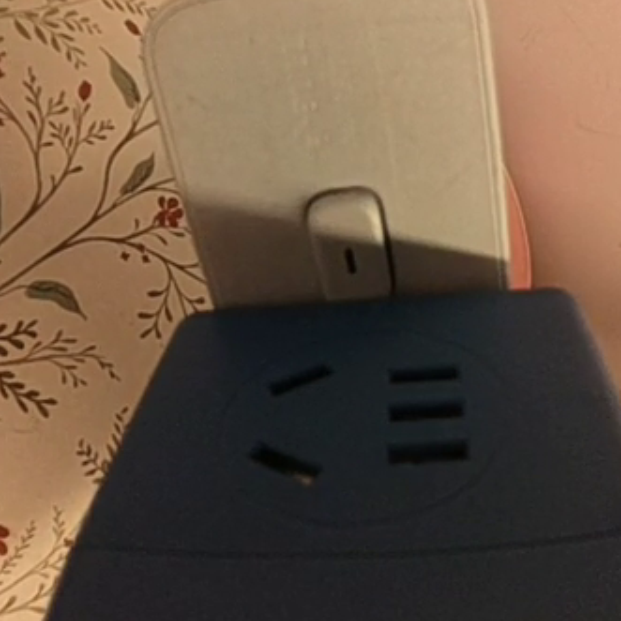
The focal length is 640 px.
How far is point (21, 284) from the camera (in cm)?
21.4
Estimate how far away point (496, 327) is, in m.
0.08
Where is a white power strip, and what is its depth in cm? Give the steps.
Location: (325, 90)
Edge pixels: (169, 146), (496, 118)
Apparent span = sqrt((496 - 169)**2 + (146 - 118)**2) = 328 px
True span ~ 4.3 cm
Depth = focal length * true span / apparent span = 640 * 4.3 / 328 = 8.4 cm
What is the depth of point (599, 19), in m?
0.49
